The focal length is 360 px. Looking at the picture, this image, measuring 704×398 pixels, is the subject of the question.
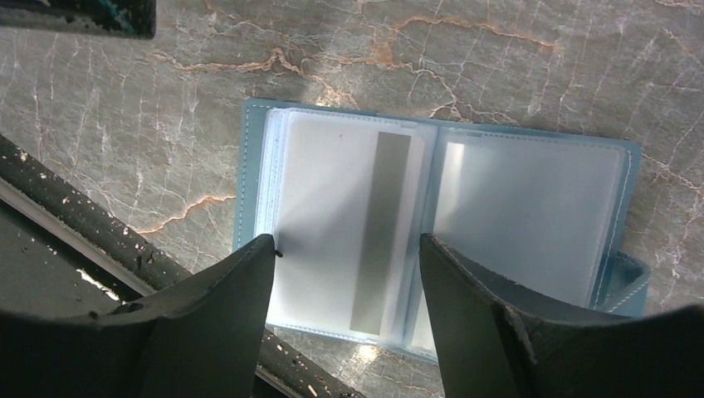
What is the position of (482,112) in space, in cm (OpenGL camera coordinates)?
(5.4, 3.6, -14.6)

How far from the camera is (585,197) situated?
13.7 cm

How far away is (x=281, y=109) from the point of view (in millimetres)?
154

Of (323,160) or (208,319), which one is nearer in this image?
(208,319)

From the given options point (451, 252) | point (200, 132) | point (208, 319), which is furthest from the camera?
point (200, 132)

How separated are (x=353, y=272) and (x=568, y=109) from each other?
109mm

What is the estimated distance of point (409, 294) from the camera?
0.154 m

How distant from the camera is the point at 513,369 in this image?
65mm

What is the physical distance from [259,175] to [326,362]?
9.4cm

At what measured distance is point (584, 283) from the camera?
0.466 feet

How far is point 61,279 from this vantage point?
188mm

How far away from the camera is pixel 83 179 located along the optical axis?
18.0 centimetres

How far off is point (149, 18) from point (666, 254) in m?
0.196

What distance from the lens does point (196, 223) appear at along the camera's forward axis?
173mm

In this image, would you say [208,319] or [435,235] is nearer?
[208,319]

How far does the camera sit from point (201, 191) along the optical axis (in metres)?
0.170

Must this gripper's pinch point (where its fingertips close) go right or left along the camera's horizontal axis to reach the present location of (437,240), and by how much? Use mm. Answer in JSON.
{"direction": "right", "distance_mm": 34}

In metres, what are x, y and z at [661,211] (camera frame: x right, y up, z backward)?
(0.123, -0.005, -0.140)

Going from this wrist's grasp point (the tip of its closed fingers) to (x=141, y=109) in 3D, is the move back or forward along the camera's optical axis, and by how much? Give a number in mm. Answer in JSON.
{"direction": "forward", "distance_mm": 20}

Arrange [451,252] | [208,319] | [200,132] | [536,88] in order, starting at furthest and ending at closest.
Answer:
[200,132] > [536,88] > [451,252] > [208,319]

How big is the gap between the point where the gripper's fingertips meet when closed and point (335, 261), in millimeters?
11

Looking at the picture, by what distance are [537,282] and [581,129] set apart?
0.063 m

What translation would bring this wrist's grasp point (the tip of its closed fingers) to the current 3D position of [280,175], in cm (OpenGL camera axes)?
(-2.9, 2.8, -0.4)

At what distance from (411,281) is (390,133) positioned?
6.3cm

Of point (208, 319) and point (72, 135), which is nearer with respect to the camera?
point (208, 319)

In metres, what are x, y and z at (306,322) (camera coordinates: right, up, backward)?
(-0.020, -0.056, -0.164)

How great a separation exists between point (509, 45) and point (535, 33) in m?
0.011
